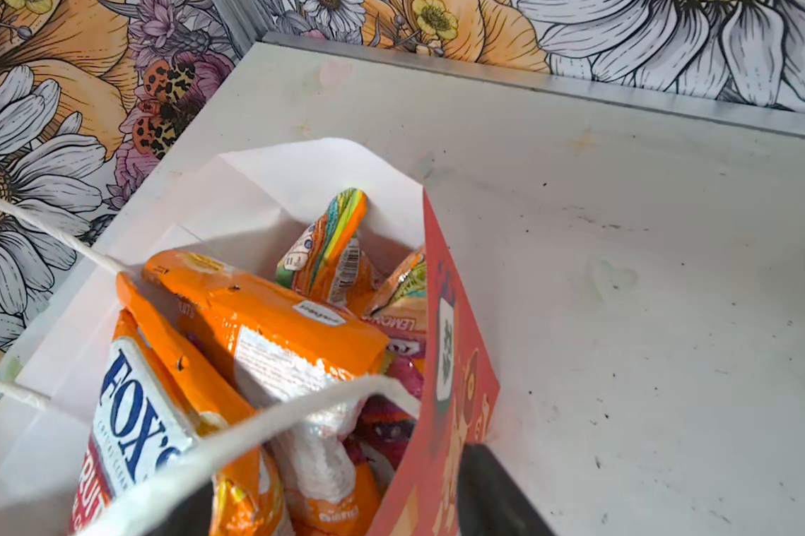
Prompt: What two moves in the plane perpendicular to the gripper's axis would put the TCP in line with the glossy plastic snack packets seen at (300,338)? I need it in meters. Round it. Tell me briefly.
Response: Move 0.01 meters to the left and 0.03 meters down.

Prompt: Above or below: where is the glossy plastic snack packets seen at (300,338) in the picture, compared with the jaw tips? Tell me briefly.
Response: The glossy plastic snack packets seen at (300,338) appears above the jaw tips in the picture.

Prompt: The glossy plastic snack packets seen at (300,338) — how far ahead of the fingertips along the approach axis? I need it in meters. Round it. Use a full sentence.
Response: In the pointing direction, the distance still to close between the jaws and the glossy plastic snack packets seen at (300,338) is 0.07 meters.

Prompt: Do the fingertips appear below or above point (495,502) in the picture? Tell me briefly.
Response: The fingertips appear above point (495,502) in the picture.

